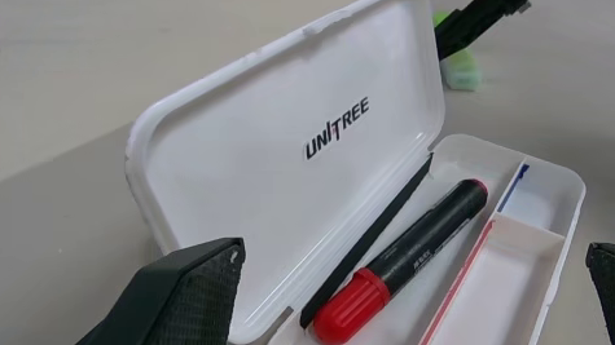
Query: To set a cup down as far from the green highlighter at (460, 71) as possible, which side of the image should it go on, left or right?
Result: Left.
Query: Which of the green highlighter at (460, 71) or the red marker at (374, 284) has the larger y coordinate if y increases upward in the image?
Result: The green highlighter.
Query: Which of the green highlighter at (460, 71) or the red marker at (374, 284) sits with a smaller gap to the image's upper border?
Result: The green highlighter.
